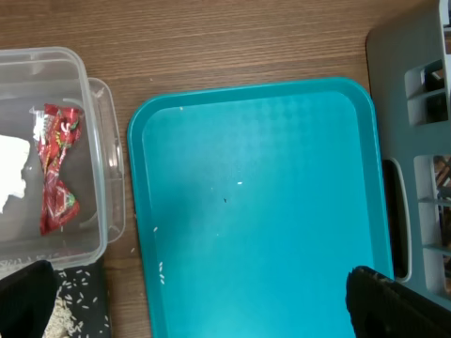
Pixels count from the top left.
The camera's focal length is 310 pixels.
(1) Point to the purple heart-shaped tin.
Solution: I can't find the purple heart-shaped tin in this picture.
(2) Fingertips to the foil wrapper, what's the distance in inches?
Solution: about 10.1 inches
